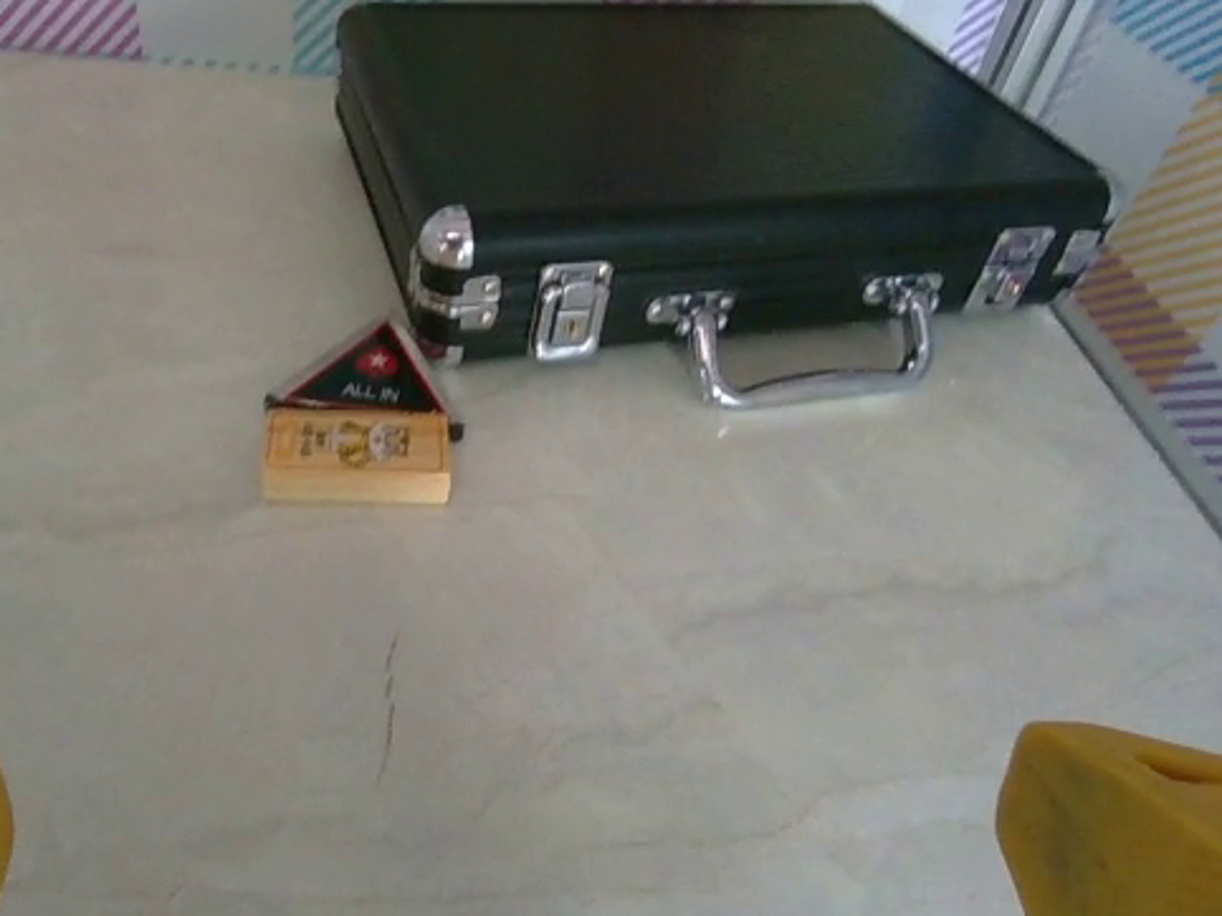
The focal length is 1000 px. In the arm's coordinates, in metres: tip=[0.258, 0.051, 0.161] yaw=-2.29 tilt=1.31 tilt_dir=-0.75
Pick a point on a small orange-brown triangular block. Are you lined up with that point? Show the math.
Small orange-brown triangular block: at (357, 421)
Spot straight below the gripper: below the picture
Error right in the picture ≈ -0.031 m
Error up in the picture ≈ 0.200 m
Picture right, in the arm's axes = (cos(yaw), sin(yaw)) = (cos(-2.29), sin(-2.29)) = (-0.659, -0.752)
Picture up, in the arm's axes = (-sin(yaw), cos(yaw)) = (0.752, -0.659)
Move = error right × picture right + error up × picture up = -0.031 × (-0.659, -0.752) + 0.200 × (0.752, -0.659) = (0.171, -0.108) m
Goal = tip + move = (0.258, 0.051) + (0.171, -0.108) = (0.429, -0.057) m
Distance to move = √(0.171² + (-0.108)²) = 0.202 m
Lined up (within 0.02 m)? 0.202 ≥ 0.02, so no
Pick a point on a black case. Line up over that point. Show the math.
Black case: at (702, 158)
Spot straight below the gripper: below the picture
Error right in the picture ≈ 0.090 m
Error up in the picture ≈ 0.309 m
Picture right, in the arm's axes = (cos(yaw), sin(yaw)) = (cos(-2.29), sin(-2.29)) = (-0.659, -0.752)
Picture up, in the arm's axes = (-sin(yaw), cos(yaw)) = (0.752, -0.659)
Move = error right × picture right + error up × picture up = 0.090 × (-0.659, -0.752) + 0.309 × (0.752, -0.659) = (0.173, -0.271) m
Goal = tip + move = (0.258, 0.051) + (0.173, -0.271) = (0.431, -0.220) m
Distance to move = √(0.173² + (-0.271)²) = 0.322 m
Lined up before the move (within 0.02 m)? 0.322 ≥ 0.02, so no
